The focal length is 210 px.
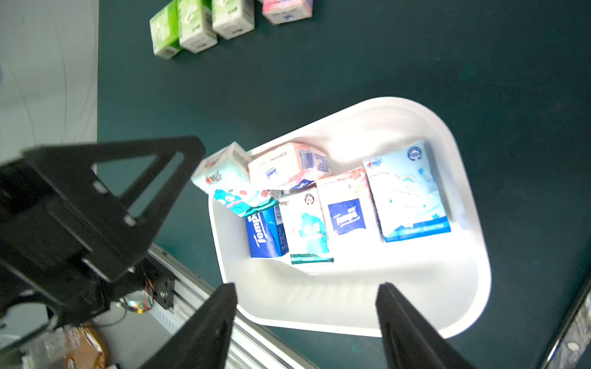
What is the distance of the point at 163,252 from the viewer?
41.6 centimetres

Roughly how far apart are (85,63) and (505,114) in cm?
80.8

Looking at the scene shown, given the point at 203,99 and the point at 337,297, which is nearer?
the point at 337,297

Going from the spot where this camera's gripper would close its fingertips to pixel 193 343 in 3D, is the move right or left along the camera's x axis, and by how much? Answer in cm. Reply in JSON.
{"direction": "left", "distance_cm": 3.6}

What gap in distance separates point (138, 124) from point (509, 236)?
23.50 inches

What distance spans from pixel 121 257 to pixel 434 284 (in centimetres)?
23.8

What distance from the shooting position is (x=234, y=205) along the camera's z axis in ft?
0.738

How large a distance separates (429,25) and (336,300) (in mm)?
262

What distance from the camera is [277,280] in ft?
0.868

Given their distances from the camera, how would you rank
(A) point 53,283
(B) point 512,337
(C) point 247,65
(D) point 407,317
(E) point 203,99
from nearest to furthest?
(D) point 407,317 → (A) point 53,283 → (B) point 512,337 → (C) point 247,65 → (E) point 203,99

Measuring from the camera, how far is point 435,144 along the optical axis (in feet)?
0.509

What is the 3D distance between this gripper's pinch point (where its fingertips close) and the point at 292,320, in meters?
0.136

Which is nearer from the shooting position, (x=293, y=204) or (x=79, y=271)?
(x=79, y=271)

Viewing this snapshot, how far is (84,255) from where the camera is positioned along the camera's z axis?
0.102 meters

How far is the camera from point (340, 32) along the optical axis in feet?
0.753

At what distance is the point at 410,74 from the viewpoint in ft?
0.654

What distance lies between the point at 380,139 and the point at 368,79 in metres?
0.068

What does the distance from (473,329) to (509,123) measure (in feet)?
0.556

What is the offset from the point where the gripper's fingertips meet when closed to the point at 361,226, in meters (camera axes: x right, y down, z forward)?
(0.055, -0.012, 0.100)

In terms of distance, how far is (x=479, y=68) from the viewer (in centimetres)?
17.5

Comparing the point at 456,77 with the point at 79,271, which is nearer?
the point at 79,271

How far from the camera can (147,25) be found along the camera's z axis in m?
0.408

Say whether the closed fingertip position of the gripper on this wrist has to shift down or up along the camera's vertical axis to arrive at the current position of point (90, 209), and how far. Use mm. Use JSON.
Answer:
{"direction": "up", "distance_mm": 38}

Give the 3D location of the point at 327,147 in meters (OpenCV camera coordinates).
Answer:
(0.032, -0.034, 0.219)

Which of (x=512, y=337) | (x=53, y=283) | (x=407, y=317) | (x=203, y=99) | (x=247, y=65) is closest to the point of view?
(x=407, y=317)

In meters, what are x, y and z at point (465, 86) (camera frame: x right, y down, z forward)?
(0.146, -0.077, 0.180)

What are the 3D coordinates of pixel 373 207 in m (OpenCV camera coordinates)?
(0.071, 0.022, 0.194)
